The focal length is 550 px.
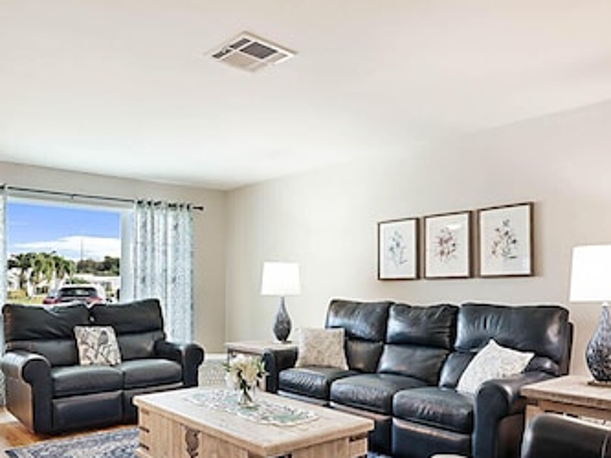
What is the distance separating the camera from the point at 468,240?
14.4ft

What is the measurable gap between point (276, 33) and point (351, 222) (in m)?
2.78

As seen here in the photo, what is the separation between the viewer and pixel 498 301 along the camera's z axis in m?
4.20

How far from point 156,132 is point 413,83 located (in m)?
2.02

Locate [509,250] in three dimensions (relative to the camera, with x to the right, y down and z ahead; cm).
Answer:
(149, 17, 412)

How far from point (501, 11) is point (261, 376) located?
220cm

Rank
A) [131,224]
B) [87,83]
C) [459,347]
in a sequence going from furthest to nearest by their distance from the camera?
[131,224]
[459,347]
[87,83]

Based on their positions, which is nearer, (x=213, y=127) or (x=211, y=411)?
(x=211, y=411)

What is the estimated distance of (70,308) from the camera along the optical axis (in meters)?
4.89

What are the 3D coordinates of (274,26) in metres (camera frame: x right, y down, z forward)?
(-0.15, -0.93, 2.68)

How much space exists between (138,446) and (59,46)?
98.2 inches

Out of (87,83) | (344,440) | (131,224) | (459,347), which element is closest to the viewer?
(344,440)

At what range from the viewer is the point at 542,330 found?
11.7 feet

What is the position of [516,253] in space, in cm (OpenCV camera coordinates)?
(152, 20, 408)

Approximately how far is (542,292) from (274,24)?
2646 mm

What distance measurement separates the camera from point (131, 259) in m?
5.93

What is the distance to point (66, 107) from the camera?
12.2 feet

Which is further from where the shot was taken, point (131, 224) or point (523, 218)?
point (131, 224)

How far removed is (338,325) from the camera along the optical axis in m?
4.77

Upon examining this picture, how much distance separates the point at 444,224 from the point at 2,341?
4074 mm

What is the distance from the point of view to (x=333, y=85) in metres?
3.43

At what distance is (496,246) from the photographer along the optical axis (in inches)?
166

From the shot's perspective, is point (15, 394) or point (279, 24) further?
point (15, 394)
